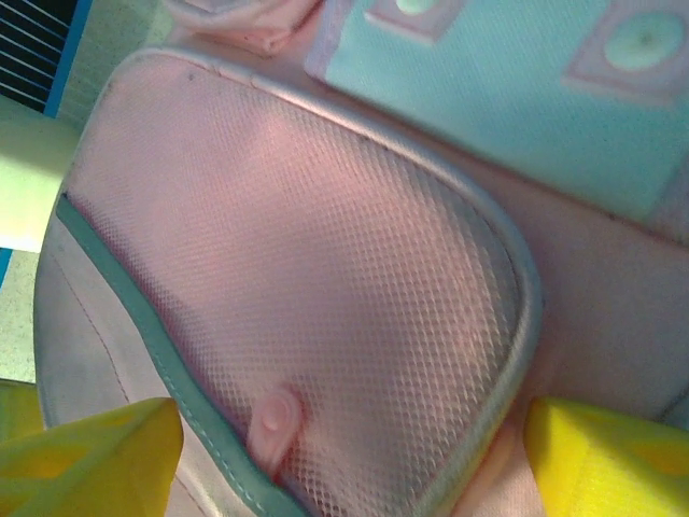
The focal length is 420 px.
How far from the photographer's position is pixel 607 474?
0.065m

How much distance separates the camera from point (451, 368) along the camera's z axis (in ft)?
0.300

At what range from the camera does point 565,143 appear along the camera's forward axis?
95 mm

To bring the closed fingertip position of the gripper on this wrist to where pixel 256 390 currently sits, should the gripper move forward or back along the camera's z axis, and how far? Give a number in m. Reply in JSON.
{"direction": "forward", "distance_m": 0.023}

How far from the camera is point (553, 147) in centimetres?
9.6

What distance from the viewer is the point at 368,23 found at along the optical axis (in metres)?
0.127

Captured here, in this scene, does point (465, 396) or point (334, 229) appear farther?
point (334, 229)

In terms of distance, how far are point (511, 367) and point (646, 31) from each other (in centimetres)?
7.5

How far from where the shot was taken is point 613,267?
0.089m

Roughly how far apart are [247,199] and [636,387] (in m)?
0.111

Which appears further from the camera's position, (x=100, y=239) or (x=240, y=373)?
(x=100, y=239)

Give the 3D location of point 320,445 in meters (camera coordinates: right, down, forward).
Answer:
(-0.006, 0.045, 0.103)

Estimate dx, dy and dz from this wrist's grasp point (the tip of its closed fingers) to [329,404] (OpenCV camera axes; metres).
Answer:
(-0.005, 0.001, 0.012)

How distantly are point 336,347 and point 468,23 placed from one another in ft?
0.298

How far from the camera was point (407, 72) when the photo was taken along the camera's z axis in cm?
11.8

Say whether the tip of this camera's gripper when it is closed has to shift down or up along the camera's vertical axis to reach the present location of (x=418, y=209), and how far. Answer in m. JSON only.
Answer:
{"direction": "up", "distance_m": 0.047}

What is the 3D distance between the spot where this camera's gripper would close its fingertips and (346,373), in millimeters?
13

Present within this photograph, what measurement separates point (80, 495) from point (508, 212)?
98mm

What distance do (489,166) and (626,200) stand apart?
31mm

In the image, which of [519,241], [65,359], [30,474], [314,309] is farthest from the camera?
[65,359]

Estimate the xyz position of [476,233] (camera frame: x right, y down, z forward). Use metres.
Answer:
(0.029, -0.007, 0.094)

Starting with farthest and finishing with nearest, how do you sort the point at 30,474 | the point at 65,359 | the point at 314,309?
the point at 65,359
the point at 314,309
the point at 30,474

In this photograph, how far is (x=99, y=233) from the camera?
169mm

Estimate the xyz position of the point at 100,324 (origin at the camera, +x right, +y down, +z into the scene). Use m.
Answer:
(-0.090, 0.023, 0.154)

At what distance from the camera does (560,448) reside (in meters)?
0.079

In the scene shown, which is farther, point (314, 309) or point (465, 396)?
point (314, 309)

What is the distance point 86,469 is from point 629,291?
10.4cm
